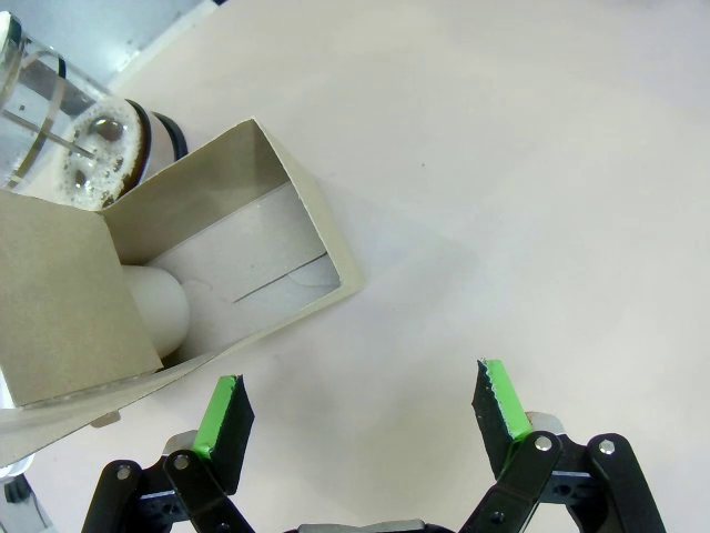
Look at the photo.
Tell me how far into the scene point (340,74) sits, measured from the camera. Round it. Use a full sentence.
The depth of point (340,74) is 25 centimeters.
Tell me how far into the scene point (170,102) sits, measured from the camera. Round it. Use a full sentence.
The depth of point (170,102) is 27 centimeters.
Tell me how far into the scene point (131,195) sits, measured from the camera. Round it. Use a full sentence.
The depth of point (131,195) is 16 centimeters.
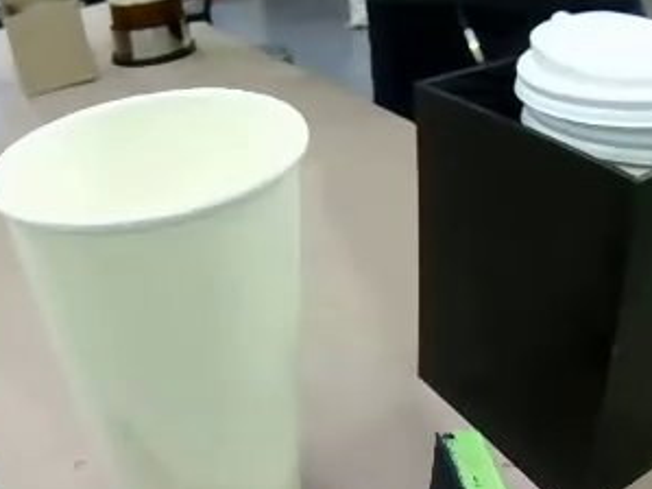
Tell me how far into the scene point (25,252) sits, measured from the camera. Round it. Use a full sentence.
The depth of point (25,252) is 19 centimeters.
Tell me how far into the scene the cup at (168,339) sits, measured from the camera. Round it. Use a full sentence.
The depth of the cup at (168,339) is 19 centimeters.
Tell me how far into the scene the black box at (594,295) sits, measured from the camera. Round it. Use a full sentence.
The depth of the black box at (594,295) is 25 centimeters.
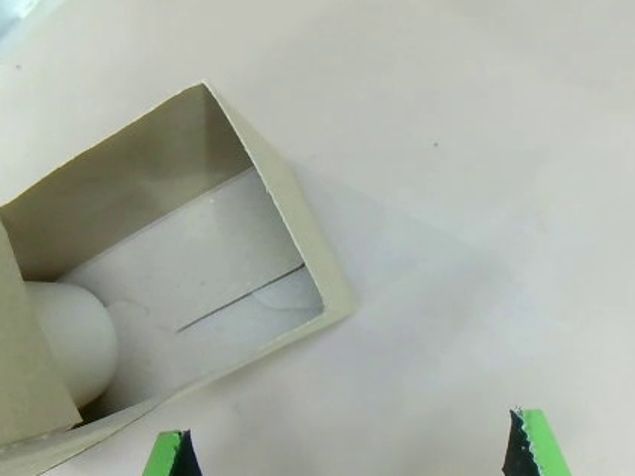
Tell me how far into the scene the bare pale table at (585,147) sits, measured from the camera. Round it. Use a full sentence.
The depth of the bare pale table at (585,147) is 23 centimeters.
Tell me how far into the scene point (3,404) sits, measured from the camera. Round it. Use a full sentence.
The depth of point (3,404) is 13 centimeters.
Tell me how far into the scene point (549,34) sits, measured from the camera. Round it. Use a full sentence.
The depth of point (549,34) is 24 centimeters.
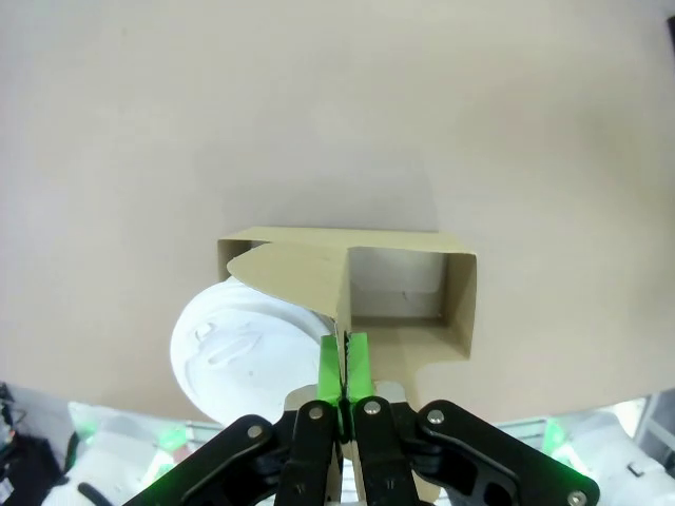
Tell me how far into the scene the carrier at (406,285) sits, measured from the camera. Round it. Use a full sentence.
The depth of the carrier at (406,285) is 36 centimeters.
Tell me how far into the scene point (151,14) sits, measured from the camera. Round it. Use a full sentence.
The depth of point (151,14) is 31 centimeters.
Tell me how far into the scene point (234,164) sits, measured from the camera. Round it. Use a full sentence.
The depth of point (234,164) is 34 centimeters.
